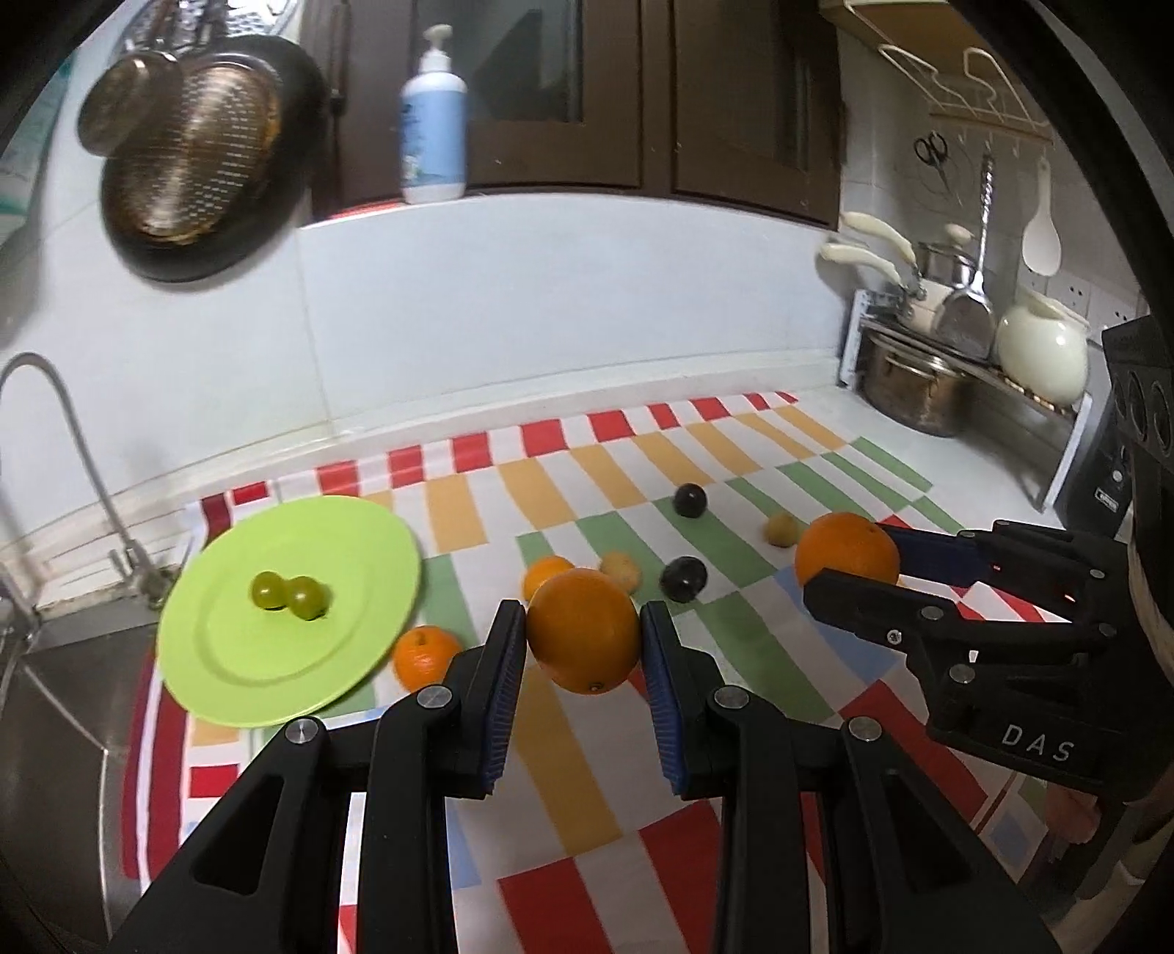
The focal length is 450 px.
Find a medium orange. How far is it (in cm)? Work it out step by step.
Pixel: (580, 621)
Opposite edges: (547, 582), (623, 681)
Size in the image = √((623 − 547)² + (681 − 582)²) = 125 px
Physical size ≈ 3.3 cm
Depth = focal length × physical size / size in the image = 450 × 3.3 / 125 = 11.9 cm
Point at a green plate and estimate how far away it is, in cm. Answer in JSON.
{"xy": [238, 664], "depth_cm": 21.5}
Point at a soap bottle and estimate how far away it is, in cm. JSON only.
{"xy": [442, 183], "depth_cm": 31.2}
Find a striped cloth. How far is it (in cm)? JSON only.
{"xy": [585, 856], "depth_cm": 15.3}
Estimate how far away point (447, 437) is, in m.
0.422
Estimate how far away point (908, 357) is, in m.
0.479
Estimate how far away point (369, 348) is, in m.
0.359
